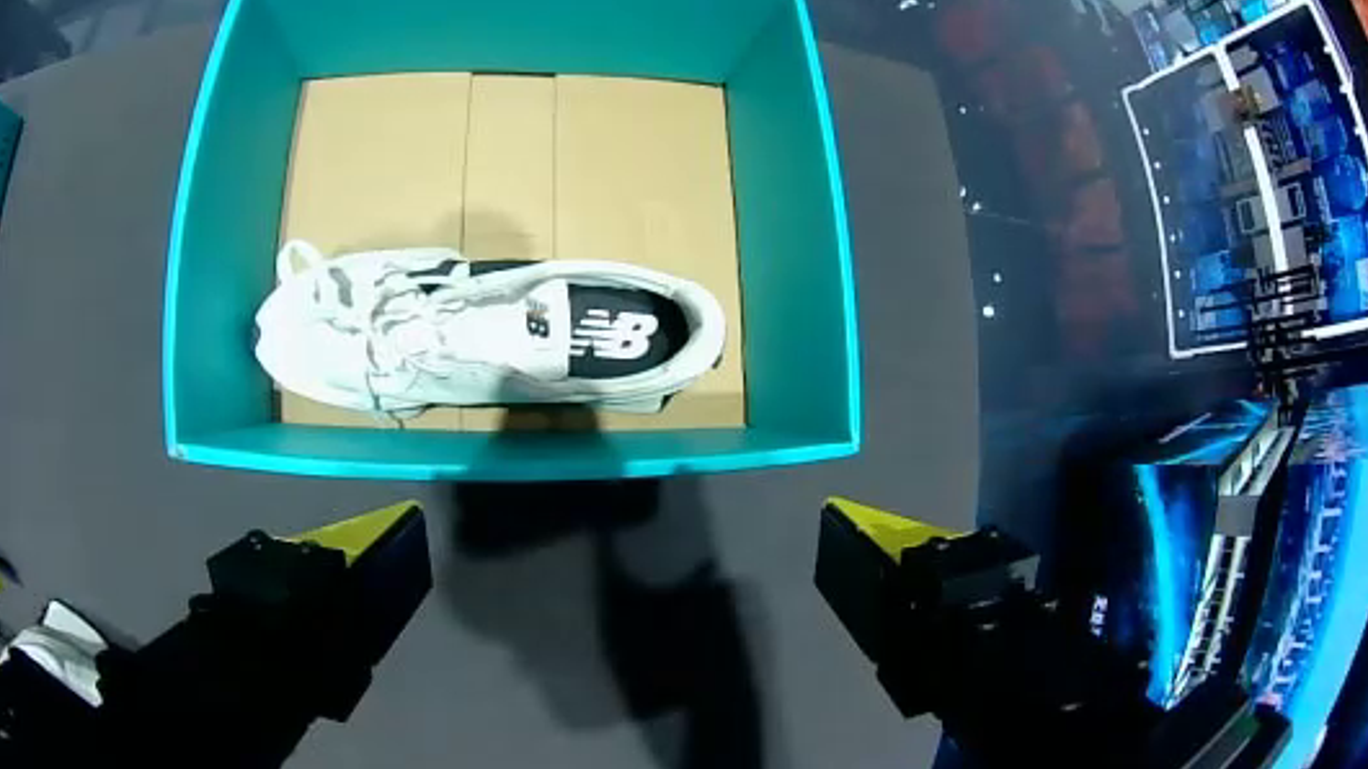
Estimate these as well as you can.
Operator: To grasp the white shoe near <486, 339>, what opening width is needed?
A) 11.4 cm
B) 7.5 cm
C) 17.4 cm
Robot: B
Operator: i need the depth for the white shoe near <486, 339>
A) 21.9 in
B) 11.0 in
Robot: B
